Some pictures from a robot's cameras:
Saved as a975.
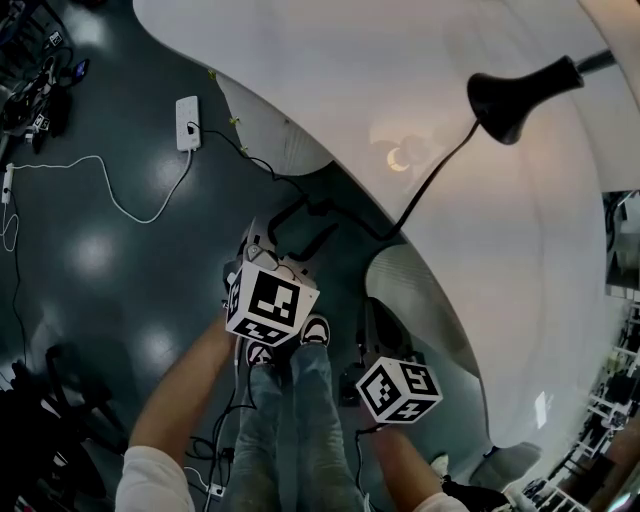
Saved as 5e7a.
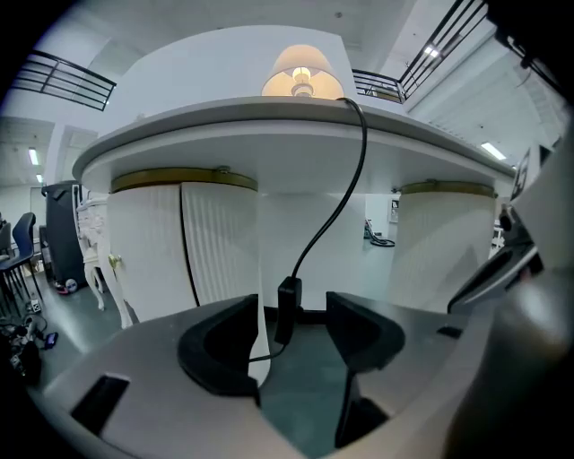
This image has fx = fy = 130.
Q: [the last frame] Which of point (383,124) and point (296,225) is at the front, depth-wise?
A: Point (383,124)
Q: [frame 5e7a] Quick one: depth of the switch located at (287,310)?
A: About 98 mm
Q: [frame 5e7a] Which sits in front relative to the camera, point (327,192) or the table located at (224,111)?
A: The table located at (224,111)
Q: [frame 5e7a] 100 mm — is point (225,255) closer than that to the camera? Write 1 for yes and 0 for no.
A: 0
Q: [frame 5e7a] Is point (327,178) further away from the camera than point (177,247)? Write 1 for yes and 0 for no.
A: 1
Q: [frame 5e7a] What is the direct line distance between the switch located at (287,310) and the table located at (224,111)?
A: About 177 mm
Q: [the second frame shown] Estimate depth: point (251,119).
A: About 106 mm
